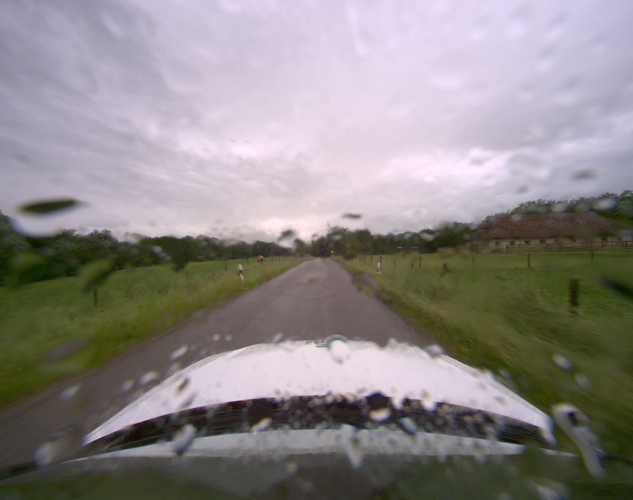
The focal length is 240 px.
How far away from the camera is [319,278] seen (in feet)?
44.3

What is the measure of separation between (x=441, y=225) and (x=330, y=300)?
75933mm

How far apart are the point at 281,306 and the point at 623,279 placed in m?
16.0

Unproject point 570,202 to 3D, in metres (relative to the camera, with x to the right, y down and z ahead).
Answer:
(64.25, -11.80, 59.42)

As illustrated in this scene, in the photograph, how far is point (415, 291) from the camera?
763 centimetres

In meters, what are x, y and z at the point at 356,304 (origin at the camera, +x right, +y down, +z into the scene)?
(1.14, 1.56, 6.92)

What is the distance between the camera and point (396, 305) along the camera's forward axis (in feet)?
22.2

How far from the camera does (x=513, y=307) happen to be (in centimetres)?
406

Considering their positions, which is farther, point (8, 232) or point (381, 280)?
point (8, 232)

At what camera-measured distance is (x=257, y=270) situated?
17231mm

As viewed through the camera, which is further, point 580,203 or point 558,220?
point 580,203

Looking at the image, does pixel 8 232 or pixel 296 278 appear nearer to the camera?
pixel 296 278

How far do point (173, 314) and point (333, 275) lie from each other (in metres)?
10.1

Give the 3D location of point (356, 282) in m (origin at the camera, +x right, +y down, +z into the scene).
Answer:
(1.91, 1.56, 11.70)

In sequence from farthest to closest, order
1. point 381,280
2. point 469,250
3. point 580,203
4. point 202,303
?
point 580,203 → point 469,250 → point 381,280 → point 202,303

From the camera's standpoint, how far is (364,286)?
11.1 m

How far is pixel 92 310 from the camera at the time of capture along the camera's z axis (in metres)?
6.53

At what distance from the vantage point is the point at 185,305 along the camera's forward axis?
6.64 meters

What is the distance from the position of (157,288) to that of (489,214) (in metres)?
87.0

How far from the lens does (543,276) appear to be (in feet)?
43.1

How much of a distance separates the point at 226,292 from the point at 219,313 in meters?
2.30

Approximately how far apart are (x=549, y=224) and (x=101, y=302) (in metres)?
66.9

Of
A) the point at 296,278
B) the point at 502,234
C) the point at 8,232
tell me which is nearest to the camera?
the point at 296,278
